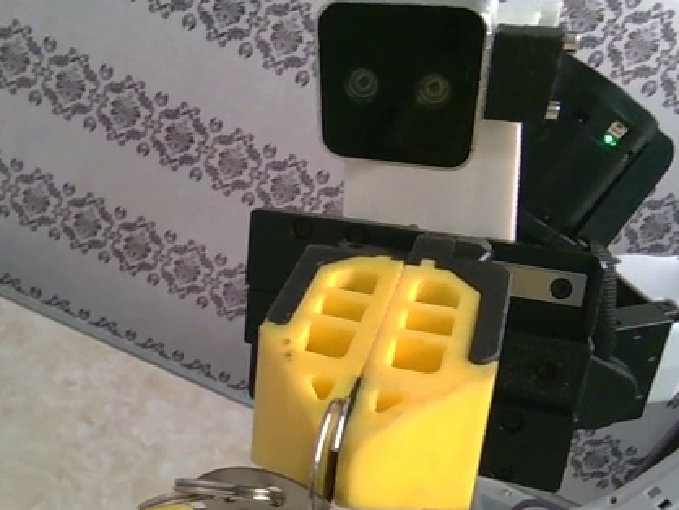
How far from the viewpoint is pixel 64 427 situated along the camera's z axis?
51.1cm

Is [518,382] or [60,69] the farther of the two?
[60,69]

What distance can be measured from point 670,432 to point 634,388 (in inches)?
22.74

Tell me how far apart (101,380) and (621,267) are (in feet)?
1.51

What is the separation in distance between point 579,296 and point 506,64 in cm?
6.7

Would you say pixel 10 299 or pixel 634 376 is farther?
pixel 10 299

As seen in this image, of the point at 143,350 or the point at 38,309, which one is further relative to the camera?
the point at 143,350

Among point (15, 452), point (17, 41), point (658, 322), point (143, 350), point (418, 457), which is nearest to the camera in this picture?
point (418, 457)

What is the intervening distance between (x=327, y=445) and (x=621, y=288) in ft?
0.78

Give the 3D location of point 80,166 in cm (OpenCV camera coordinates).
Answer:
(-27.4, -9.3, 66.9)

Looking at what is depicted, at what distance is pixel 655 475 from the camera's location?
0.43 m

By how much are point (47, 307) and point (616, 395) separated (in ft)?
2.01

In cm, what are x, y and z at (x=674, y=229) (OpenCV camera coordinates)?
(34.4, -2.5, 67.7)

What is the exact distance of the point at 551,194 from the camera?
0.812 ft

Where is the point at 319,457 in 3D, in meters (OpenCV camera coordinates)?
(-0.004, 0.036, 0.113)

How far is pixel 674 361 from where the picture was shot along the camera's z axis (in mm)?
297

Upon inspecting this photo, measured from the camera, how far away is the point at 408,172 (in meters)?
0.19

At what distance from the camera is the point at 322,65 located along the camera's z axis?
6.54 inches

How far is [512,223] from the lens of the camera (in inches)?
7.56

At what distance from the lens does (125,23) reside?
2.032ft

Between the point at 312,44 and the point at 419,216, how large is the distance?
1.540 ft

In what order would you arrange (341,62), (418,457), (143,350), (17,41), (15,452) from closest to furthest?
(418,457)
(341,62)
(15,452)
(17,41)
(143,350)

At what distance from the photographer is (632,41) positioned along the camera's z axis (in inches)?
24.25
